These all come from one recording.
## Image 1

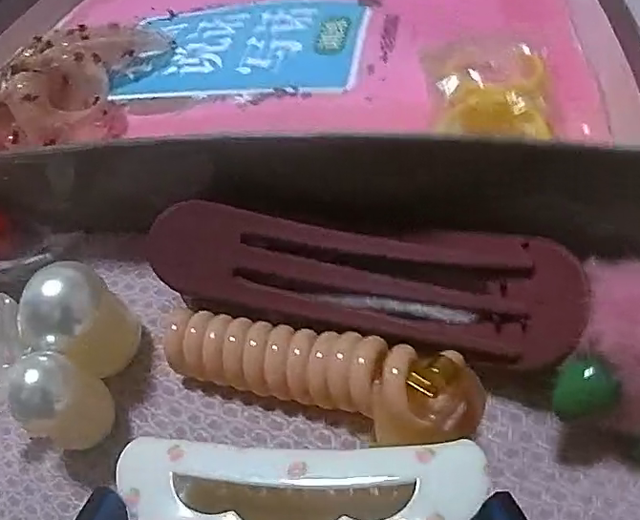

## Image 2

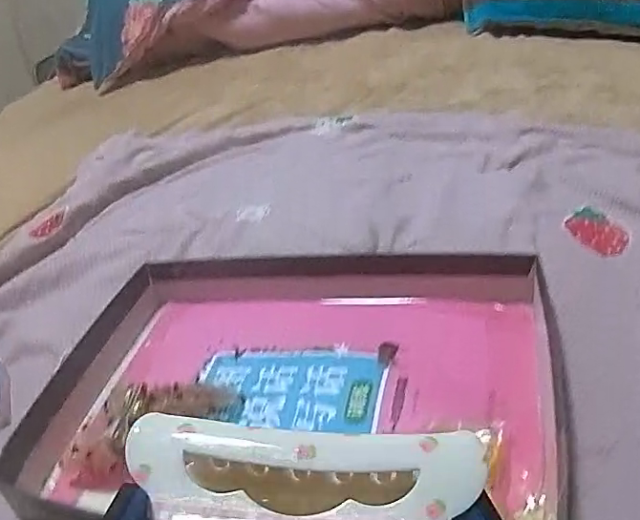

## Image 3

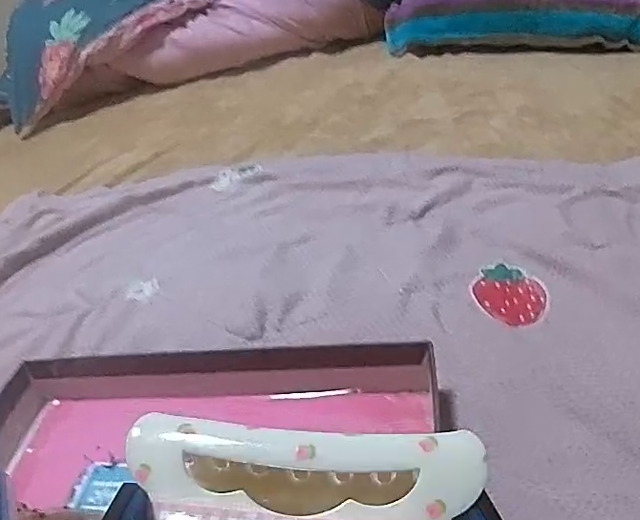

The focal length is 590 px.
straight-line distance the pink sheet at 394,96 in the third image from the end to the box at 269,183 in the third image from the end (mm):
81
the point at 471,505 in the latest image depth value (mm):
108
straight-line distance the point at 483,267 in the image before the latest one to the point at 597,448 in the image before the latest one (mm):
157
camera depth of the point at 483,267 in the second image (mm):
397
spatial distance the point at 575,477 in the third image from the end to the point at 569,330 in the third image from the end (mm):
33
